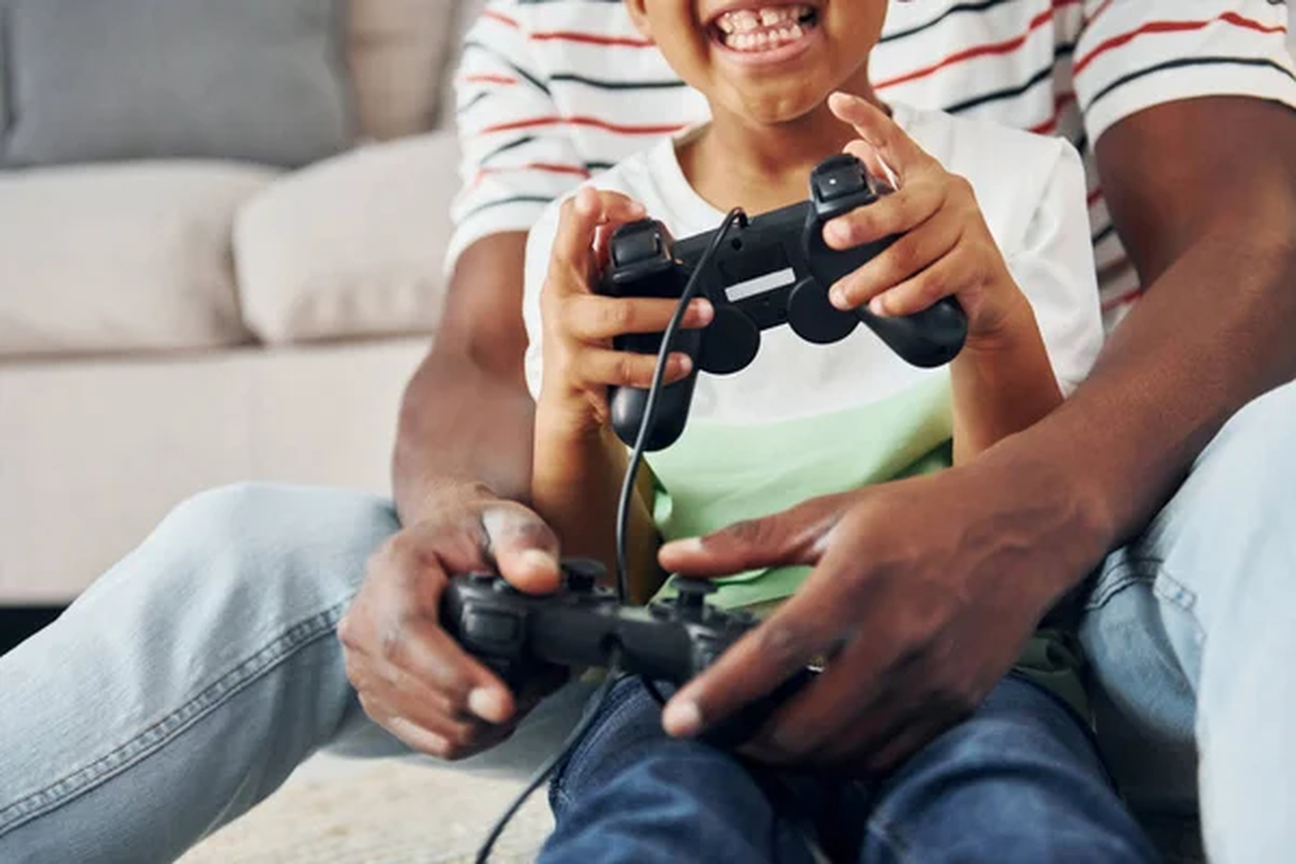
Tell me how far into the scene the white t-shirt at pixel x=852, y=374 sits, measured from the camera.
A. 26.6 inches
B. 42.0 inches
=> B. 42.0 inches
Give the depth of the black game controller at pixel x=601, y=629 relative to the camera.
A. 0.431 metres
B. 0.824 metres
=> B. 0.824 metres
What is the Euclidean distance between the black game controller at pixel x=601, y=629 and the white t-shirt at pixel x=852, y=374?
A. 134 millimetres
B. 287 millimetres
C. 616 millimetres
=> B. 287 millimetres
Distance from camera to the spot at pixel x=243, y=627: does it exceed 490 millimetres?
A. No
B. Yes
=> B. Yes
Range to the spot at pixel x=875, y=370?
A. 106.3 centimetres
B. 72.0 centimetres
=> A. 106.3 centimetres
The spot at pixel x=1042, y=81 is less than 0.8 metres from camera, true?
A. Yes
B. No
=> B. No
